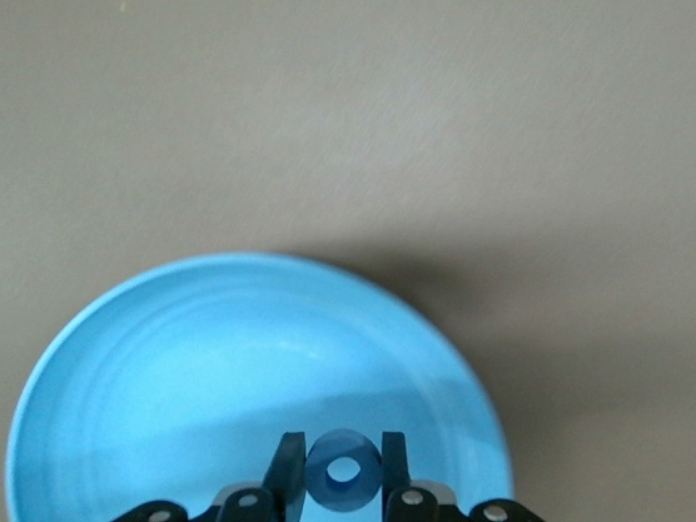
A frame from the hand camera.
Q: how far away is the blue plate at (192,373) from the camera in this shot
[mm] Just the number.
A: 201
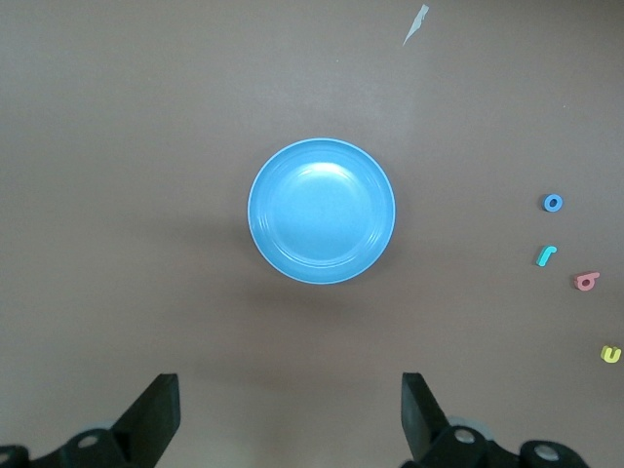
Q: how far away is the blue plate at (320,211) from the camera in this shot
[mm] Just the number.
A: 523
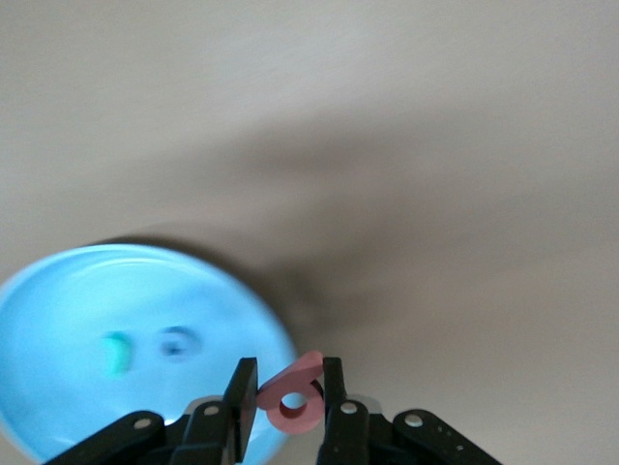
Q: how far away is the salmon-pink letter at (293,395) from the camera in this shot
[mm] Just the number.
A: 162
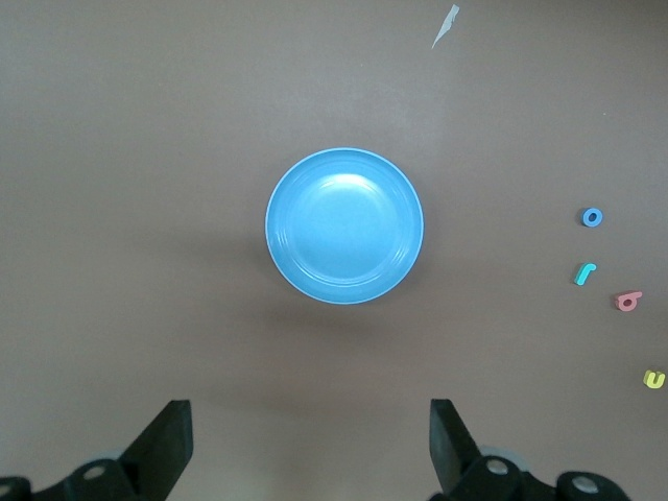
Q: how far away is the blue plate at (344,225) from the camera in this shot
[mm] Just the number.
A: 523
